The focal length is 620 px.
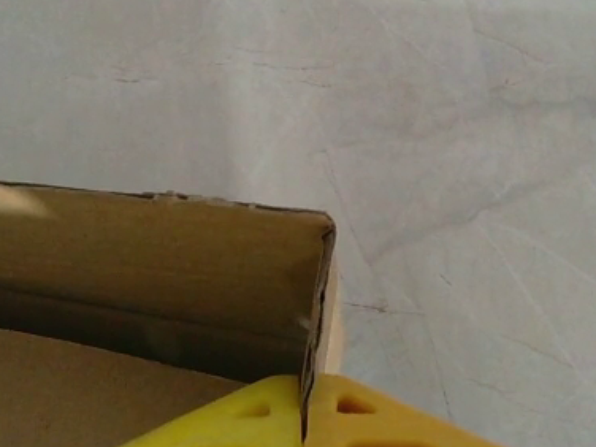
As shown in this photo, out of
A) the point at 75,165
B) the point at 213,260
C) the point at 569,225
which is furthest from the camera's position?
the point at 75,165

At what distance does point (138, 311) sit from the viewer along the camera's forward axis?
0.130 meters

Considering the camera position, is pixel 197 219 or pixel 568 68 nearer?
pixel 197 219

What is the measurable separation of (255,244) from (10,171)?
17.7cm

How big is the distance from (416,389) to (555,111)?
104 mm

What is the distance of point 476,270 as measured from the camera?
0.683 feet

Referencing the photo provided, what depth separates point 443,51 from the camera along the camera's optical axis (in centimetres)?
21.5

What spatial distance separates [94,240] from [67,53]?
158 mm

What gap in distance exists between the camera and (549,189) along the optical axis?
206 millimetres

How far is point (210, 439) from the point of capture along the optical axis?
74mm

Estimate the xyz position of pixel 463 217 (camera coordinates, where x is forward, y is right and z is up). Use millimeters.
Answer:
(210, 56, 2)

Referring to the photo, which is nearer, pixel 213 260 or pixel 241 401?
pixel 241 401

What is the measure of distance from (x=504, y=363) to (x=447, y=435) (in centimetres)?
14.2

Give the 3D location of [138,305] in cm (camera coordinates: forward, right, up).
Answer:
(12.7, -3.2, -1.6)

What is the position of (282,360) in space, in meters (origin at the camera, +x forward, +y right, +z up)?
(0.131, -0.003, -0.028)

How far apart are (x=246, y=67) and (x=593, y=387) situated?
0.159 m

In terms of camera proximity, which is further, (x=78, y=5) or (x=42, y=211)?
(x=78, y=5)

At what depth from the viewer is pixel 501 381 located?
0.205 m

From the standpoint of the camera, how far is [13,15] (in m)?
0.243

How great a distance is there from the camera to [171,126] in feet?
0.751

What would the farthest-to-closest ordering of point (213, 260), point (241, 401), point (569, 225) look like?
1. point (569, 225)
2. point (213, 260)
3. point (241, 401)

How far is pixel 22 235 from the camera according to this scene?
10.7cm
